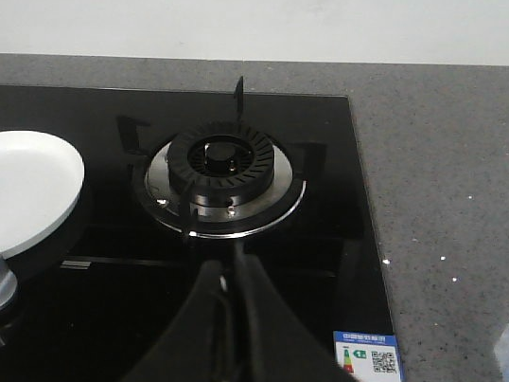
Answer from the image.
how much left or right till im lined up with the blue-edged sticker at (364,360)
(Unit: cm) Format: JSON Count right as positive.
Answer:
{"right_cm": 9.7}
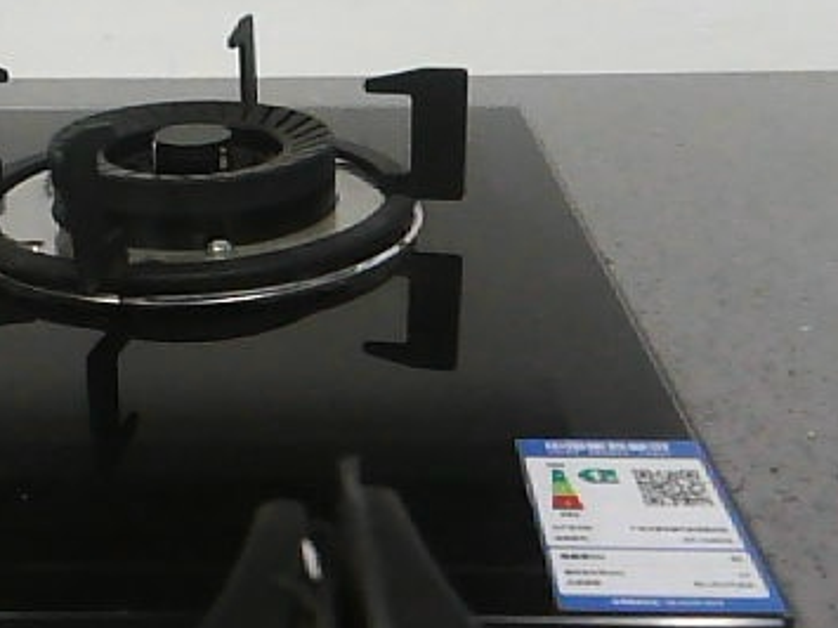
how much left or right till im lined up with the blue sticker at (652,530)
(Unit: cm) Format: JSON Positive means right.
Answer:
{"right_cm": 7.3}
